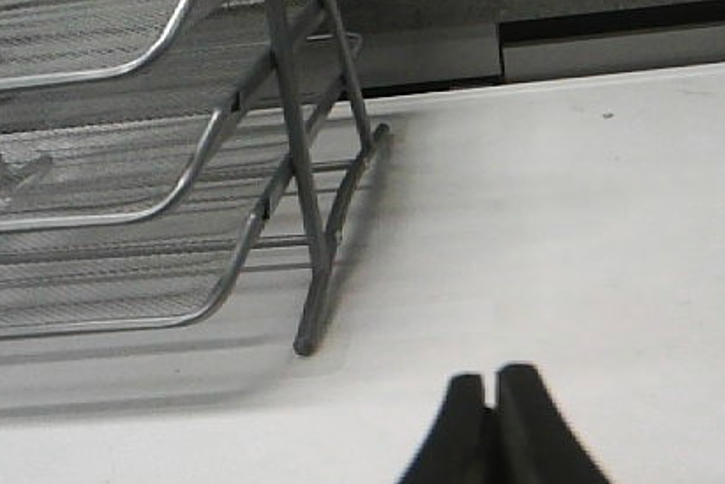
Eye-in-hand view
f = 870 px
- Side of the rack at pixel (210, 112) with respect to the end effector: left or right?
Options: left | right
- left
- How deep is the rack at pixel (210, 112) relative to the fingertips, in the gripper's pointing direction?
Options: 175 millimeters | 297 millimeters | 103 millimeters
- 297 millimeters
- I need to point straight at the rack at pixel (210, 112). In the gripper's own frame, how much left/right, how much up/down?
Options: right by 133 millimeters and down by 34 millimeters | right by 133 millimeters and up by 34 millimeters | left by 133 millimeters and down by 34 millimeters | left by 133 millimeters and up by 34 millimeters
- left by 133 millimeters and down by 34 millimeters
